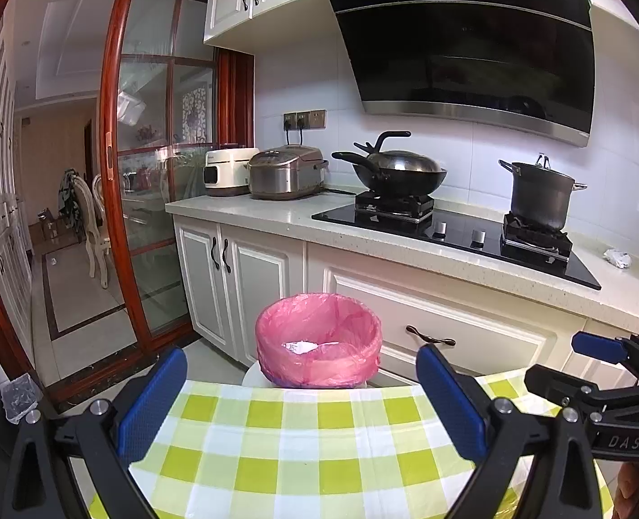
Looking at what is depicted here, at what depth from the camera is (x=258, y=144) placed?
1461 mm

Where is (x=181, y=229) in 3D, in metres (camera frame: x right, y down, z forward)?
(-0.602, -0.138, 1.108)

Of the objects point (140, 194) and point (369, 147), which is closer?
point (369, 147)

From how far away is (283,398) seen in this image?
424 mm

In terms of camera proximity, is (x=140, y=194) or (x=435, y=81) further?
(x=140, y=194)

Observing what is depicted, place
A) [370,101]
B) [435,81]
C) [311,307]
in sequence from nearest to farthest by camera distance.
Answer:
[311,307] < [435,81] < [370,101]

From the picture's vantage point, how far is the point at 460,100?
0.759 m

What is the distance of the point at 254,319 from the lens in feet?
3.252

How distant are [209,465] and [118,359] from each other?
1.350m

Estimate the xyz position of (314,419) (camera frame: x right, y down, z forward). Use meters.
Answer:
(-0.005, 0.249, 0.384)

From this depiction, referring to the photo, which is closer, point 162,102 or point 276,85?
point 162,102

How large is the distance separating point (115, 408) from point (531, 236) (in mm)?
811

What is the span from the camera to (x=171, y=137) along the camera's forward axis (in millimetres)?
1173

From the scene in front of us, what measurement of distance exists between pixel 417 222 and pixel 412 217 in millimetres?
23

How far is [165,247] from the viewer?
1317mm

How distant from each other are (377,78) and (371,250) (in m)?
0.698

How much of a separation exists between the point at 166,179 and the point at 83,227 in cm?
145.3

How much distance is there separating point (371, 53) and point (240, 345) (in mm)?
1263

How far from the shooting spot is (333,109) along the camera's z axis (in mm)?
1157

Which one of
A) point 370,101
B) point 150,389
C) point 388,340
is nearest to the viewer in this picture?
point 150,389

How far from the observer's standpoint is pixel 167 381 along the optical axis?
0.286 ft

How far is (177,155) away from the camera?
1243mm

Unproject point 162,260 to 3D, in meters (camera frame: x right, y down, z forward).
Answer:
(-0.829, -0.003, 1.314)
